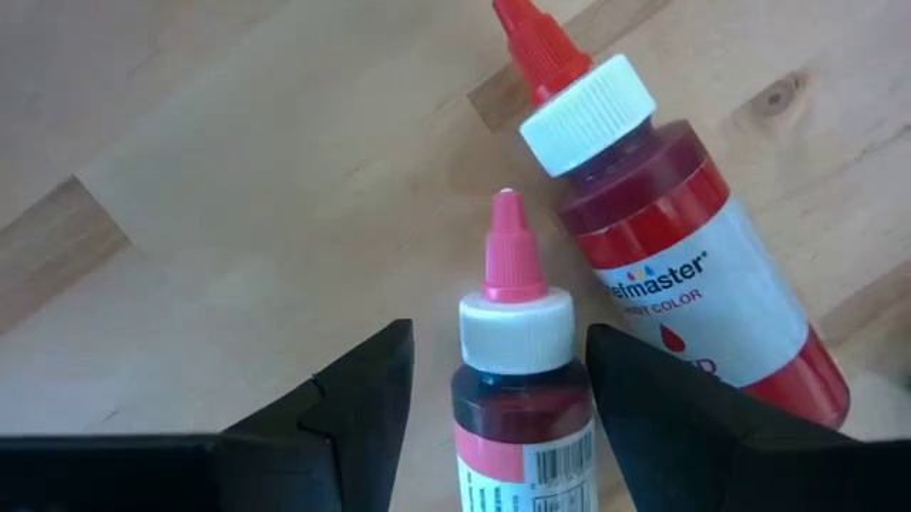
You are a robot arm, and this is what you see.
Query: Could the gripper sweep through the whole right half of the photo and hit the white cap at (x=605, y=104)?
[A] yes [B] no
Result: [A] yes
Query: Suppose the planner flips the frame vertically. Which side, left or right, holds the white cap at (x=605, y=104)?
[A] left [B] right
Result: [B] right
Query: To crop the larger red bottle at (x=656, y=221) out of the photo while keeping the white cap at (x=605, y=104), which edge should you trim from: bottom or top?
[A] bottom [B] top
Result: [A] bottom
